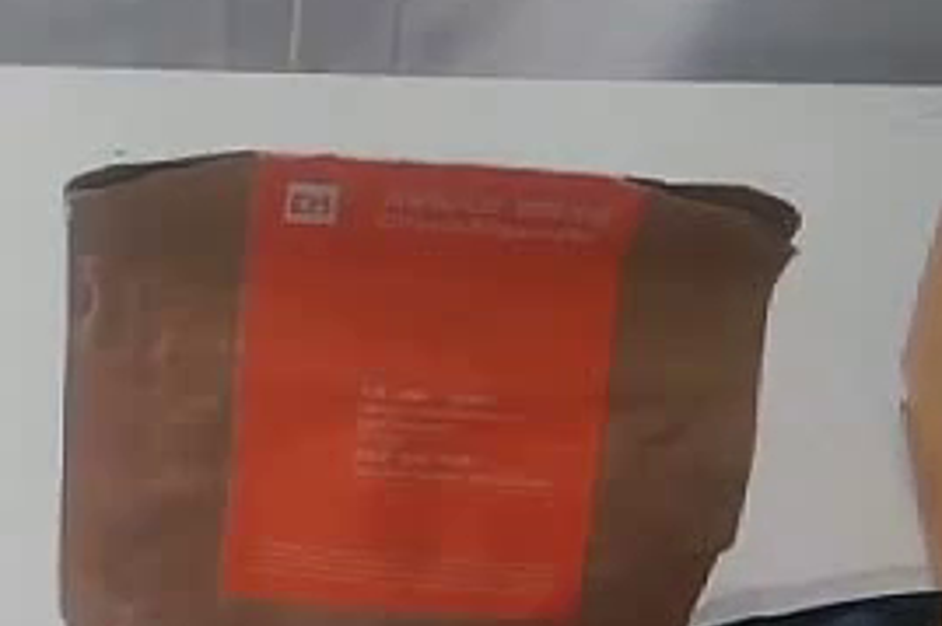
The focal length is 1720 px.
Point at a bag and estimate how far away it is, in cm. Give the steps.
Location: (407, 424)
Opposite edges: (63, 542), (718, 551)
Size in the image = sqrt((718 - 63)^2 + (551 - 542)^2) = 655 px
True size: about 12.0 cm
Depth = focal length * true size / size in the image = 1720 * 12.0 / 655 = 31.5 cm
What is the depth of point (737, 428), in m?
0.31
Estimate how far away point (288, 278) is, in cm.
29.3
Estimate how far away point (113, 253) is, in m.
0.29
